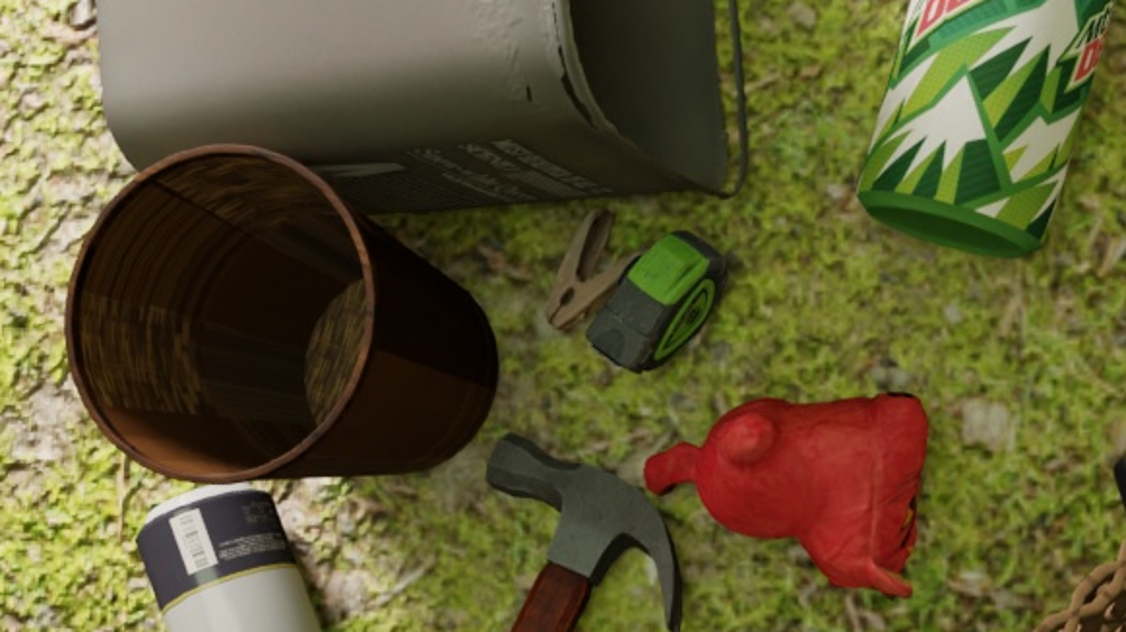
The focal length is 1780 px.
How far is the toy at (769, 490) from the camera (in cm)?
76.6
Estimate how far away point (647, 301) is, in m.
0.773
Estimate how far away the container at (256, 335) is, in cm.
76.6
